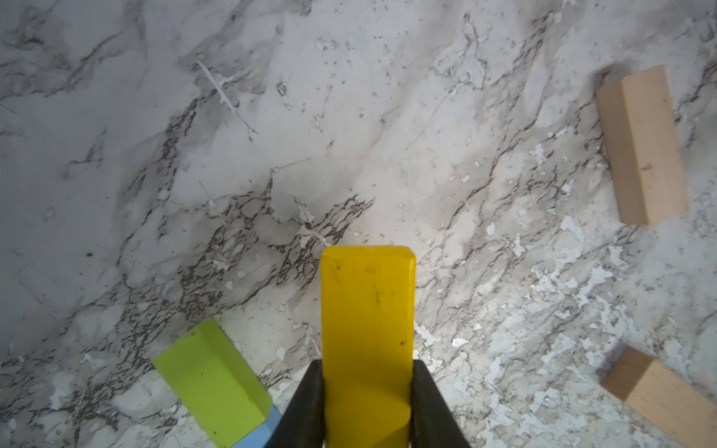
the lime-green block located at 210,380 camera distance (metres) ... 0.133
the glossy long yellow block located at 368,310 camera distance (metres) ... 0.072
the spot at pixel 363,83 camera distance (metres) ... 0.140
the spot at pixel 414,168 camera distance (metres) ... 0.145
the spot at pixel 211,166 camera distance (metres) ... 0.139
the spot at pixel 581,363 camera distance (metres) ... 0.159
